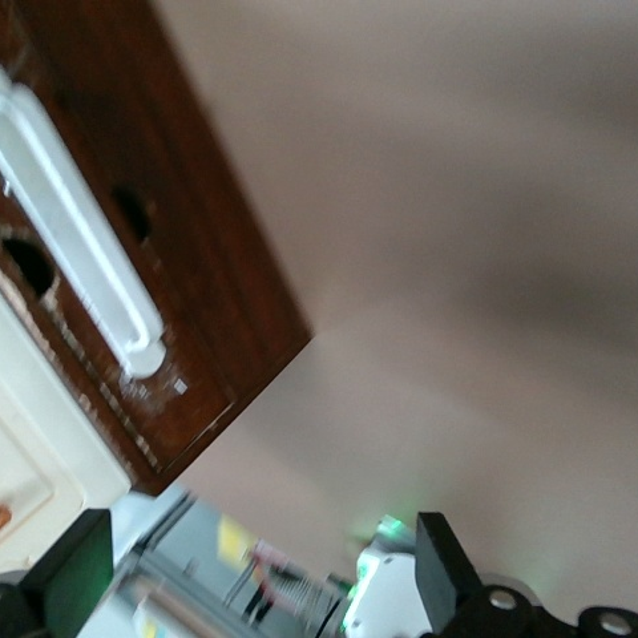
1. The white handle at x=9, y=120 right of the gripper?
No.
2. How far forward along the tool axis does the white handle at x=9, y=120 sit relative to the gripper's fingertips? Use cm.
15.2 cm more.
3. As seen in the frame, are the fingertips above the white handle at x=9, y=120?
No.
